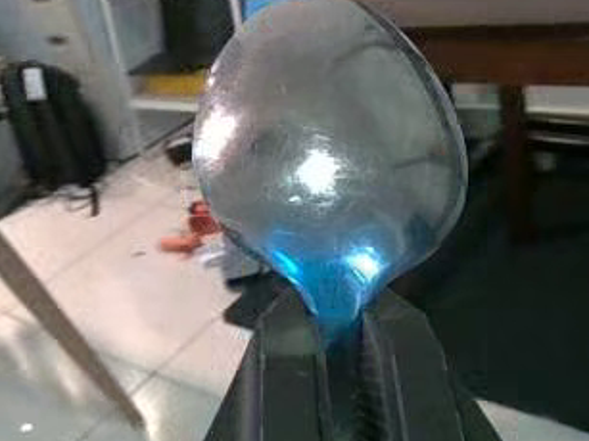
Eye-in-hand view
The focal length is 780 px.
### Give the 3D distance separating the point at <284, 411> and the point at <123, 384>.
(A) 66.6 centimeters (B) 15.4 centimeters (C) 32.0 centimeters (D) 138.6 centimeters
(D) 138.6 centimeters

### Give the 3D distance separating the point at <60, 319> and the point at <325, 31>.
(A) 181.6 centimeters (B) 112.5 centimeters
(B) 112.5 centimeters

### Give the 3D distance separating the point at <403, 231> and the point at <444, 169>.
1.3 centimeters

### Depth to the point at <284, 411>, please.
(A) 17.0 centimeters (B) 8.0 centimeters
(B) 8.0 centimeters

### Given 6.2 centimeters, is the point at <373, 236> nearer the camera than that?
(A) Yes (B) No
(B) No

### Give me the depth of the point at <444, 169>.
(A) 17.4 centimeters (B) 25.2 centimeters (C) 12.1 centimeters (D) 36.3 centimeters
(C) 12.1 centimeters

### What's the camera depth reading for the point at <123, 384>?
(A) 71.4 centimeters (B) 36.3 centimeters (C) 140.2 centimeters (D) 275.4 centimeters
(C) 140.2 centimeters

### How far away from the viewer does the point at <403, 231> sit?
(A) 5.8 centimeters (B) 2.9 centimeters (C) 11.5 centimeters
(C) 11.5 centimeters

